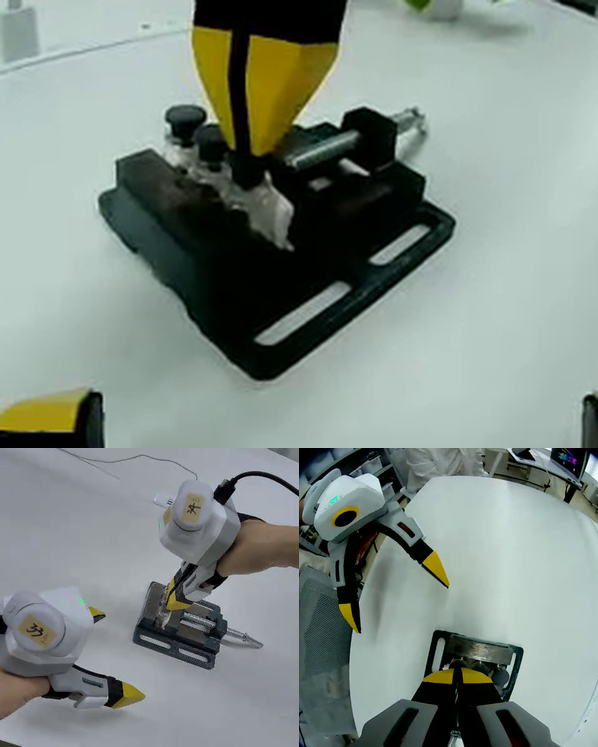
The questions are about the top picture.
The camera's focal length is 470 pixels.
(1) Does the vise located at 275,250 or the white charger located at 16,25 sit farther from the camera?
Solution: white charger
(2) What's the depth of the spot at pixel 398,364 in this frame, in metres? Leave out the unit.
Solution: 0.19
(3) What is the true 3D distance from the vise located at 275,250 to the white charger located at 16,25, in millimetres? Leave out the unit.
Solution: 370
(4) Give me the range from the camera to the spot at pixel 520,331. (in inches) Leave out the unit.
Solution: 8
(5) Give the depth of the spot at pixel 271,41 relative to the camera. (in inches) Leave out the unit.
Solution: 6
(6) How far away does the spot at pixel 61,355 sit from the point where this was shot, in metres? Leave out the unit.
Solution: 0.17
